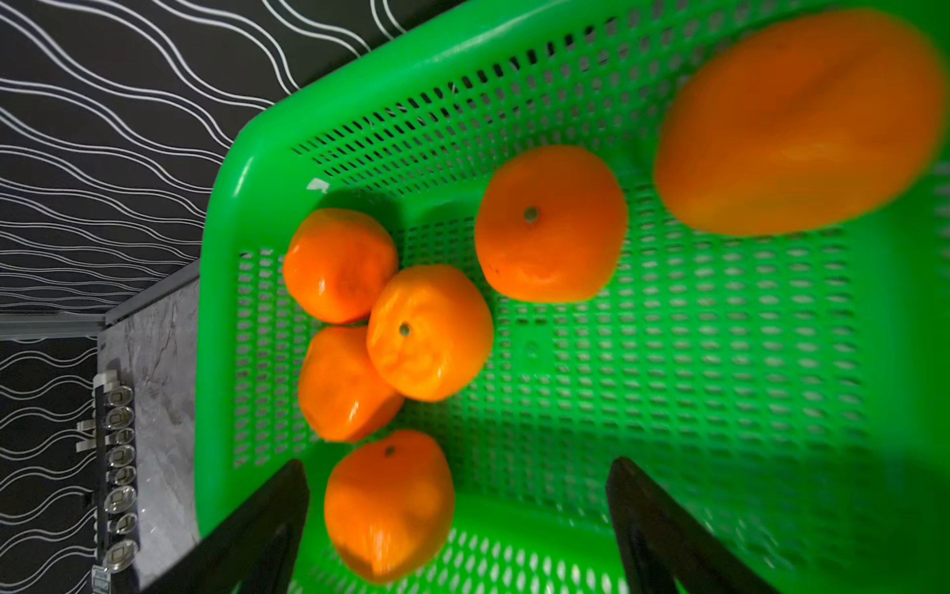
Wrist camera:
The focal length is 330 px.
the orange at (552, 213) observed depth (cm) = 14.3
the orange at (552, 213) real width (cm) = 6.9
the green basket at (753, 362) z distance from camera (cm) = 15.4
